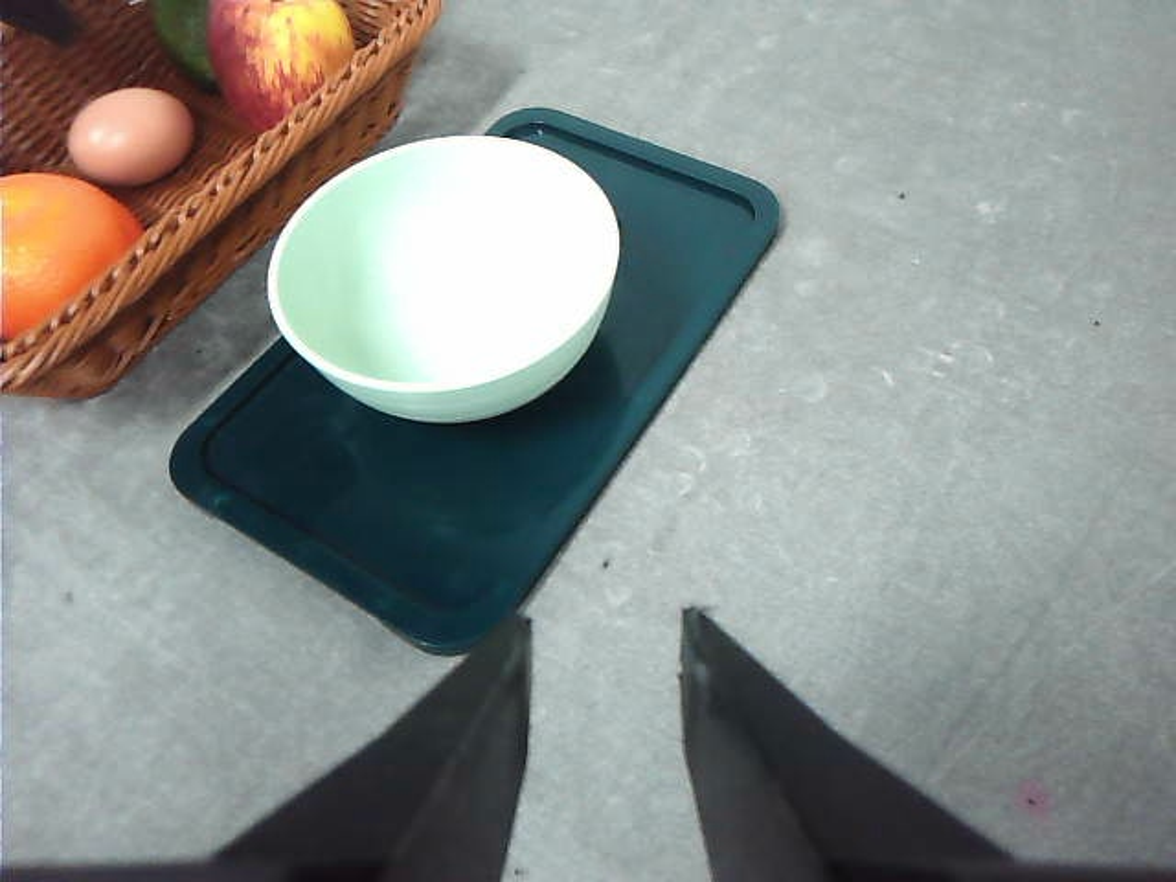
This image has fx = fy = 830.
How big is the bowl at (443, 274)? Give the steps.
Physical size ≈ 12.9 cm
Edges: (269, 279), (612, 279)
Apparent size = 612 - 269 = 343 px
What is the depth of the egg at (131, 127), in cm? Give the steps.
Physical size ≈ 4.5 cm
Edges: (131, 89), (131, 184)
Apparent size = 184 - 89 = 95 px
Distance from the camera = focal length × physical size / apparent size = 830 × 4.5 / 95 = 39.3 cm
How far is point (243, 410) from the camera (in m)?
0.356
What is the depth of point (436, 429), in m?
0.346
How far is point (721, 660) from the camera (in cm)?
10.6
